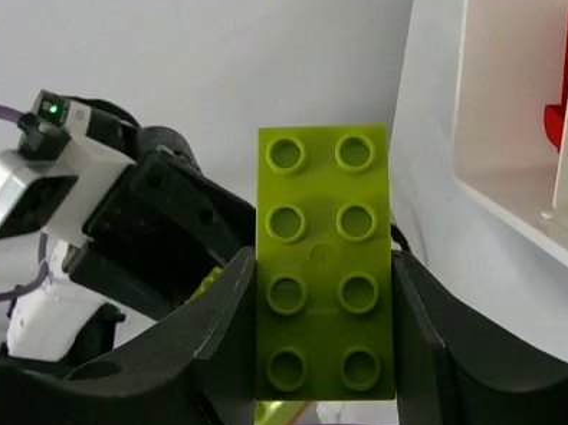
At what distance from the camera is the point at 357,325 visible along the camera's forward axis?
12.7cm

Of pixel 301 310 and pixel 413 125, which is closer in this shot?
pixel 301 310

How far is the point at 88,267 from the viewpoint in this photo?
1.032 ft

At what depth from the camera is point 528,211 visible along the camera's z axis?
0.960 ft

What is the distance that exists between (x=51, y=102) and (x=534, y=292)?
37.7 cm

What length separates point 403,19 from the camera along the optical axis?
0.810 metres

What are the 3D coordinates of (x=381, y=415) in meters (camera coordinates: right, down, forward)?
(0.151, 0.312, 0.878)

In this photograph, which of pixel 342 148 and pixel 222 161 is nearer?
pixel 342 148

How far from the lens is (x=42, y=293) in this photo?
52.9cm

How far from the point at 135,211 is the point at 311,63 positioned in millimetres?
581

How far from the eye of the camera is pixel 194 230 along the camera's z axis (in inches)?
12.11

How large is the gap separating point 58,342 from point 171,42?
0.444 metres

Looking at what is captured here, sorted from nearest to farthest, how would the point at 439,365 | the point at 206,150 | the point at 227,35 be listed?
the point at 439,365 → the point at 227,35 → the point at 206,150

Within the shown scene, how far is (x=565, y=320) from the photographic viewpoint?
39.6cm

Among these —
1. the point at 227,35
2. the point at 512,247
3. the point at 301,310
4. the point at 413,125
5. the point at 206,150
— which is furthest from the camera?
the point at 206,150

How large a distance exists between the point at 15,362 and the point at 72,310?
94 mm

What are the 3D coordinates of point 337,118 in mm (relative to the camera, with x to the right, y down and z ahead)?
(86, -151, 898)

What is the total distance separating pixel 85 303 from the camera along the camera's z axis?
524 mm

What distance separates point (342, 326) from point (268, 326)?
17 mm

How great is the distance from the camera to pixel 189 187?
0.304m

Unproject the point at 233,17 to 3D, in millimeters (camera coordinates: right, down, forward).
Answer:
(-71, -276, 795)

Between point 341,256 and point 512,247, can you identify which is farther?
point 512,247

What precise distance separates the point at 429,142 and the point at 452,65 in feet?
0.353
